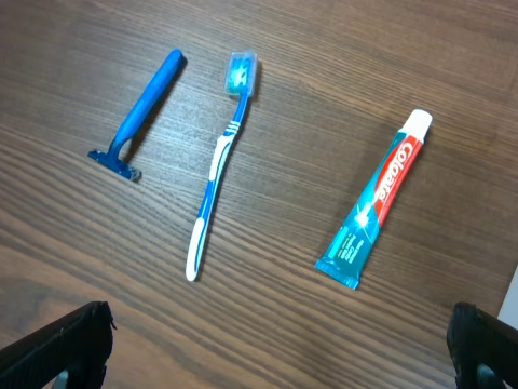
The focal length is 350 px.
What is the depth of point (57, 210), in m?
0.288
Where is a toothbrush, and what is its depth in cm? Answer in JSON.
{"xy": [240, 81], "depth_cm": 27.9}
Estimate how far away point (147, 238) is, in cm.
28.3
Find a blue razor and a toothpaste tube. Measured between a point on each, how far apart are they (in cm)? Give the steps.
Blue razor: at (105, 157), depth ≈ 27.8 cm
Toothpaste tube: at (342, 259), depth ≈ 26.5 cm
Offset across the image ≈ 20.3 cm
Depth offset = 27.8 − 26.5 = 1.3 cm
Total distance = √(offset across the image² + depth offset²) = √(20.3² + 1.3²) = 20.3 cm
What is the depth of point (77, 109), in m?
0.296
